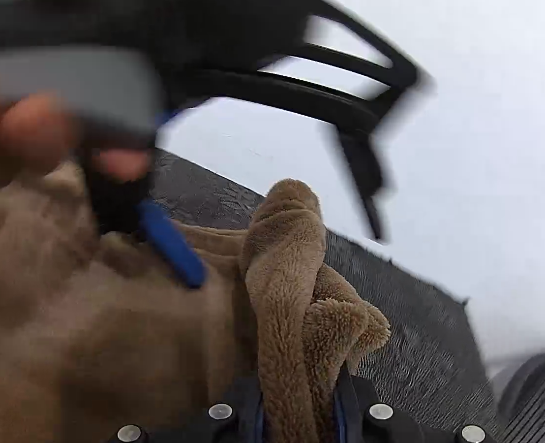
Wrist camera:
[INFO] the spot at <345, 207> camera depth: 21.2 inches
[INFO] farthest of the spot at <244, 222> and the spot at <162, 157>: the spot at <162, 157>
[INFO] the spot at <241, 111> camera depth: 22.0 inches
[INFO] farther target (the spot at <486, 62>, the spot at <299, 96>): the spot at <486, 62>
[INFO] the spot at <184, 215> distance to camera: 15.9 inches
